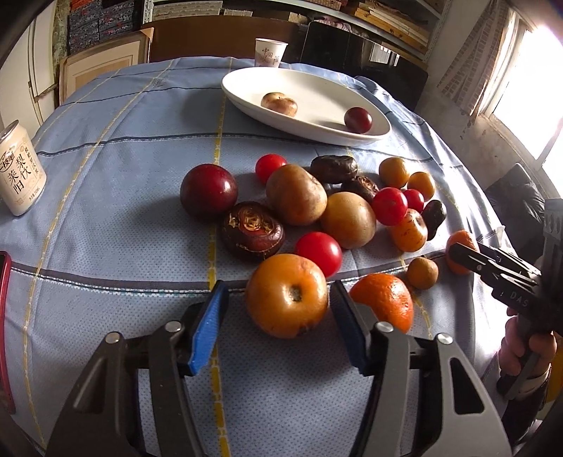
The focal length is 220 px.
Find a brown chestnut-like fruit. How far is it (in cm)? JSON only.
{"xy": [251, 233], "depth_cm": 13.0}
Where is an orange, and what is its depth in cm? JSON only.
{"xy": [384, 292], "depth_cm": 10.4}
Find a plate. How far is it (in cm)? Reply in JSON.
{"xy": [323, 100], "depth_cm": 33.2}
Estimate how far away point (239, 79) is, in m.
0.271
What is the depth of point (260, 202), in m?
0.170
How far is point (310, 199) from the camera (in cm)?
13.9
